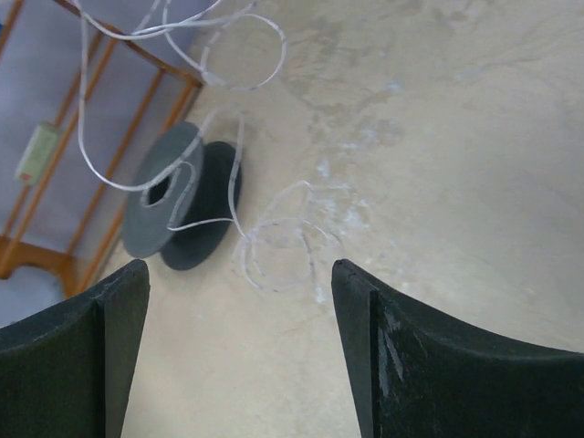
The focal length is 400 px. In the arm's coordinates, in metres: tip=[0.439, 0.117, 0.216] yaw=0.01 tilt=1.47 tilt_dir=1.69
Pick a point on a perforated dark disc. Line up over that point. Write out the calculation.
Perforated dark disc: at (147, 234)
Going straight down, the gripper lands at: (460, 348)
Gap right in the picture ≈ -0.322 m
Gap up in the picture ≈ 0.190 m
Picture right, in the arm's axes = (cos(yaw), sin(yaw)) = (cos(0.01), sin(0.01)) = (1.000, 0.010)
Picture up, in the arm's axes = (-sin(yaw), cos(yaw)) = (-0.010, 1.000)
Move = gap right × picture right + gap up × picture up = -0.322 × (1.000, 0.010) + 0.190 × (-0.010, 1.000) = (-0.324, 0.187) m
Goal = tip + move = (0.439, 0.117) + (-0.324, 0.187) = (0.115, 0.304) m
Length of the move = √((-0.324)² + 0.187²) = 0.374 m
Lined up already (within 0.02 m)? 0.374 ≥ 0.02, so no
